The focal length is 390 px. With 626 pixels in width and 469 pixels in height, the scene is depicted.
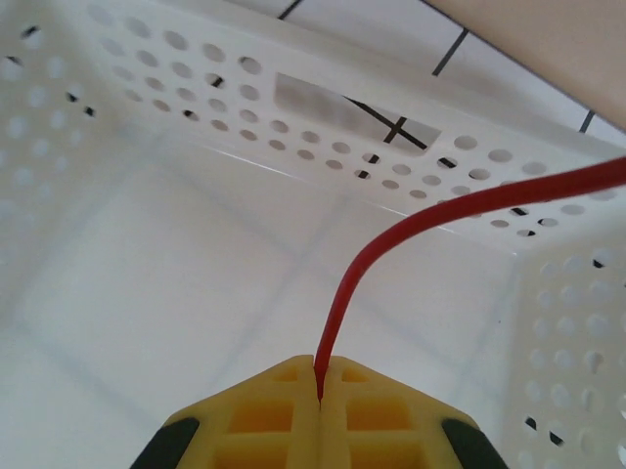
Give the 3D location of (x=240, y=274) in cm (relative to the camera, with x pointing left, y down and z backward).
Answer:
(3.5, 1.8, -19.0)

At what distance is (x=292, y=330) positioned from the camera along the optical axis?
0.608ft

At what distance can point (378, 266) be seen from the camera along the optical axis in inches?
7.87

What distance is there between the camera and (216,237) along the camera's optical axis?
0.633 ft

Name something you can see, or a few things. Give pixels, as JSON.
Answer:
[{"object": "red cable", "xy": [410, 230]}]

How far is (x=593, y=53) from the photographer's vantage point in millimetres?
232

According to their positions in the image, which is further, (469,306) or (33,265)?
(469,306)

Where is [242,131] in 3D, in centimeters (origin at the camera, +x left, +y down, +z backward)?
(3.4, -5.2, -19.2)

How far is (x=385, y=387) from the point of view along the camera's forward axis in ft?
0.25

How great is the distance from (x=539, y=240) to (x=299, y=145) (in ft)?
0.45

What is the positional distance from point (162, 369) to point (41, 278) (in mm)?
69

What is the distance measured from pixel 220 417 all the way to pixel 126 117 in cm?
18.5

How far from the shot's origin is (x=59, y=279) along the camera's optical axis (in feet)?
0.57

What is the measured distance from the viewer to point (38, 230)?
0.18 metres

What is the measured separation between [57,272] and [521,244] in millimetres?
234

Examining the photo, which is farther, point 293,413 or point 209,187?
point 209,187

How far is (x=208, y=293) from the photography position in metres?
0.18

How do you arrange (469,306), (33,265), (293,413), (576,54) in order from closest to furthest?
(293,413) < (33,265) < (469,306) < (576,54)
